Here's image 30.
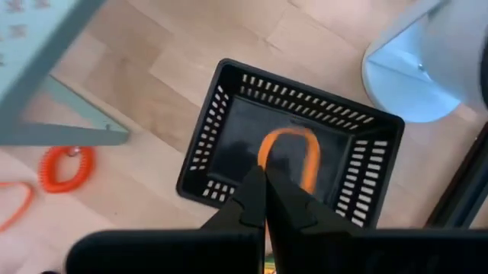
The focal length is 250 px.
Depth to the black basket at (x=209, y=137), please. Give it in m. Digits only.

0.220

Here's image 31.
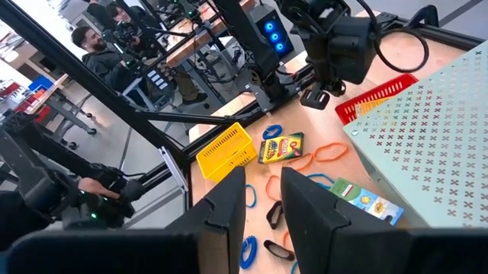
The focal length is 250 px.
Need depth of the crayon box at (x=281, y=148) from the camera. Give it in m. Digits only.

0.601

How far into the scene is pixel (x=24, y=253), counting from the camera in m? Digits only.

0.033

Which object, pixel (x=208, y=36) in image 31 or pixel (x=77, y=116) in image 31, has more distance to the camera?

pixel (x=77, y=116) in image 31

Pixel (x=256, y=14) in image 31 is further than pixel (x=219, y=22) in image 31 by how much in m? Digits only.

0.730

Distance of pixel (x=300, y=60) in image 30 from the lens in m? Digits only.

0.251

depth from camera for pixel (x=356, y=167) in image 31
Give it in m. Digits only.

0.474

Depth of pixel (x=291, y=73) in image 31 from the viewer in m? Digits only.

0.750

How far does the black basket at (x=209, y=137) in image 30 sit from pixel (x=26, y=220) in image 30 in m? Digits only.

0.193

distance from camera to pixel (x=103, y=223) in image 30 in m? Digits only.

0.236

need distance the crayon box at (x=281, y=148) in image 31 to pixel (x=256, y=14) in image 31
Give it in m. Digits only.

2.248

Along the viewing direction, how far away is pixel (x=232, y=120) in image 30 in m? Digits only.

0.242

